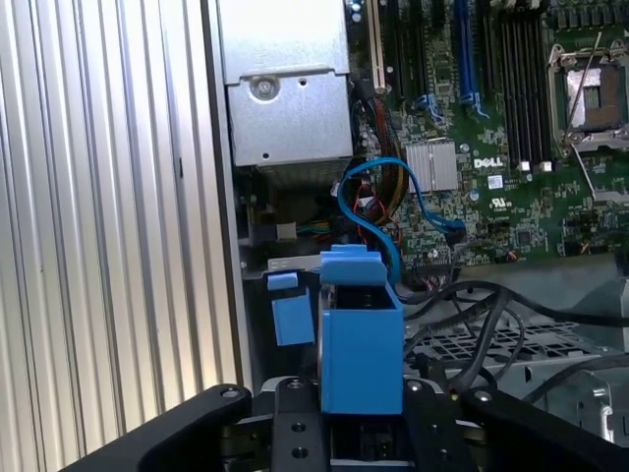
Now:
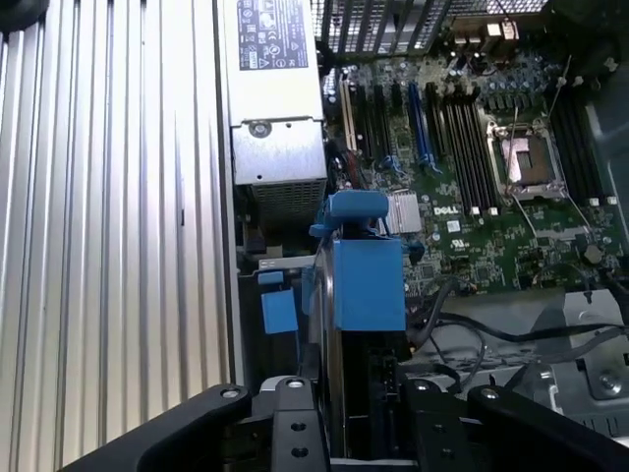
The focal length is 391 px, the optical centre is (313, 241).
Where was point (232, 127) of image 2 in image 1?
[227, 85]
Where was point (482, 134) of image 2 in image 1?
[543, 63]
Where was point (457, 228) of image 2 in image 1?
[499, 184]
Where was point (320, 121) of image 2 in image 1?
[345, 74]
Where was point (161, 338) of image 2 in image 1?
[167, 304]
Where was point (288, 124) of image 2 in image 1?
[302, 80]
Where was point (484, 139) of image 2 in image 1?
[545, 70]
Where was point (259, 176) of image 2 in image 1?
[266, 154]
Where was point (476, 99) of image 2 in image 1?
[541, 15]
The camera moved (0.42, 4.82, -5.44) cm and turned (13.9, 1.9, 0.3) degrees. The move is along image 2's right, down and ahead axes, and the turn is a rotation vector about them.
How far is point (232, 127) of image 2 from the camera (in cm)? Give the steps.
In image 1: (227, 85)
Lens distortion: small
With the camera's turn undone = (227, 85) rotated by (-13.9, -1.9, -0.3) degrees = (219, 187)
Parallax in y = 187 − 127 = 60 px
Pixels from centre = 187 − 241 = -54 px
Depth = (focal length × move down − pixels from centre × move ahead) / parallax = (391 × 4.82 − (-54) × (-5.44)) / 60 = (1884.62 − 293.76) / 60 = 1590.86 / 60 = 26.5 cm
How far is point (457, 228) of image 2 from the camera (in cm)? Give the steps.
In image 1: (499, 184)
Lens distortion: small
With the camera's turn undone = (499, 184) rotated by (-13.9, -1.9, -0.3) degrees = (482, 279)
Parallax in y = 279 − 228 = 51 px
Pixels from centre = 279 − 241 = 38 px
Depth = (focal length × move down − pixels from centre × move ahead) / parallax = (391 × 4.82 − 38 × (-5.44)) / 51 = (1884.62 − (-206.72)) / 51 = 2091.34 / 51 = 41.0 cm
